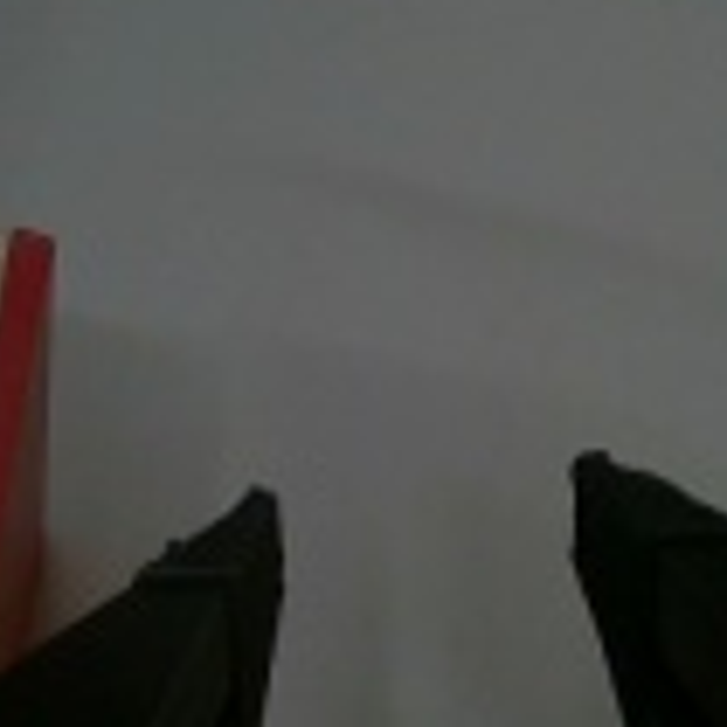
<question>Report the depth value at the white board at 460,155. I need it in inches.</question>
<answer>11.1 in</answer>
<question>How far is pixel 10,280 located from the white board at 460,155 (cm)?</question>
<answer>15.9 cm</answer>
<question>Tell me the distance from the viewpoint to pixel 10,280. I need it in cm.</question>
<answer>14.5 cm</answer>
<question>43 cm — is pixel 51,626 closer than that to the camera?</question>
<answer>yes</answer>
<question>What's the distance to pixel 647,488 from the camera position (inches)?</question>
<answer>5.2 in</answer>
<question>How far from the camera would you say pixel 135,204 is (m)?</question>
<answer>0.255 m</answer>
